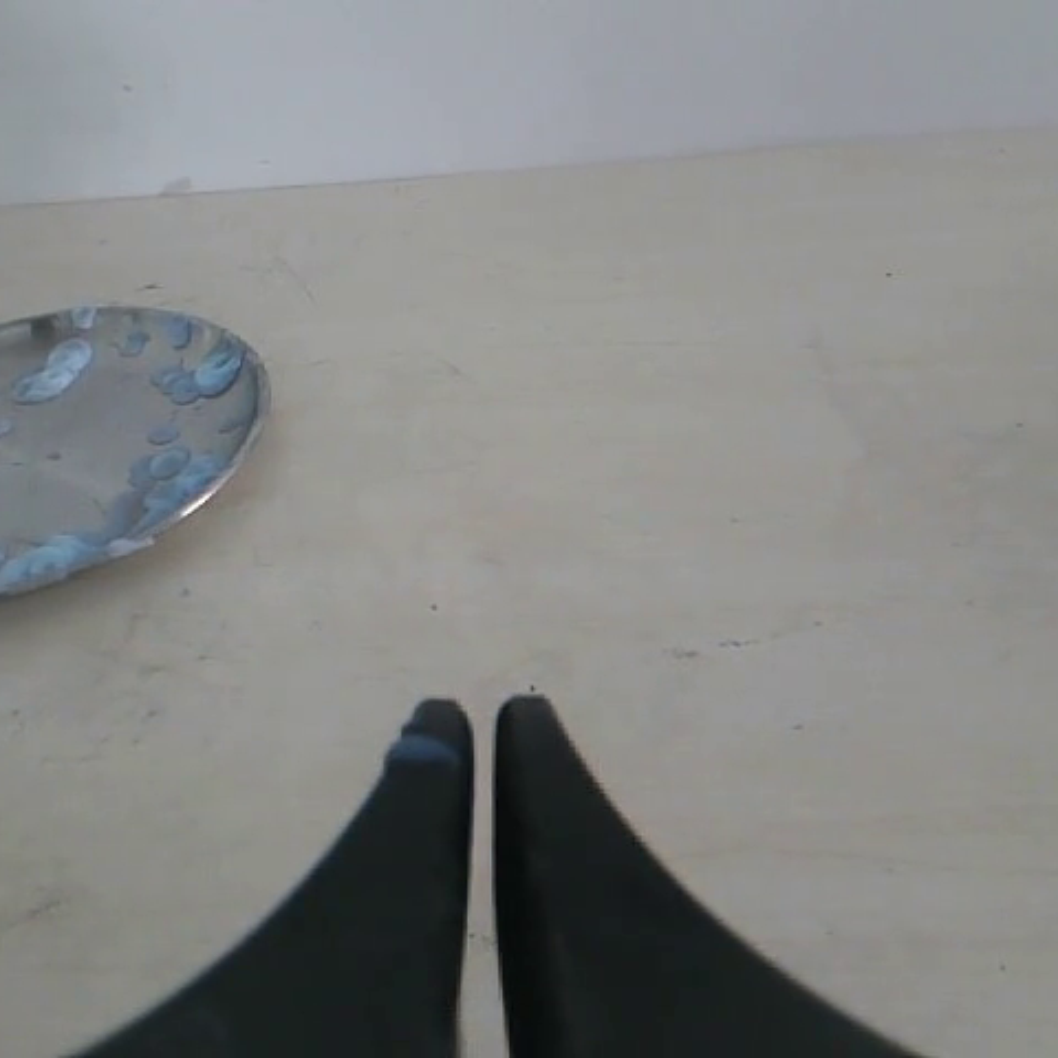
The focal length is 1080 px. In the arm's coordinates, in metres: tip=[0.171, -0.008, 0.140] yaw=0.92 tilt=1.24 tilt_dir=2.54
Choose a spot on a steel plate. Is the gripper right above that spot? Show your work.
Steel plate: at (14, 452)
Where the gripper would land: below the picture
Gap right in the picture ≈ -0.223 m
Gap up in the picture ≈ 0.298 m
Picture right, in the arm's axes = (cos(yaw), sin(yaw)) = (cos(0.92), sin(0.92)) = (0.606, 0.796)
Picture up, in the arm's axes = (-sin(yaw), cos(yaw)) = (-0.796, 0.606)
Move = gap right × picture right + gap up × picture up = -0.223 × (0.606, 0.796) + 0.298 × (-0.796, 0.606) = (-0.372, 0.003) m
Goal = tip + move = (0.171, -0.008) + (-0.372, 0.003) = (-0.201, -0.005) m
Distance to move = √((-0.372)² + 0.003²) = 0.372 m
Lined up (within 0.02 m)? 0.372 ≥ 0.02, so no
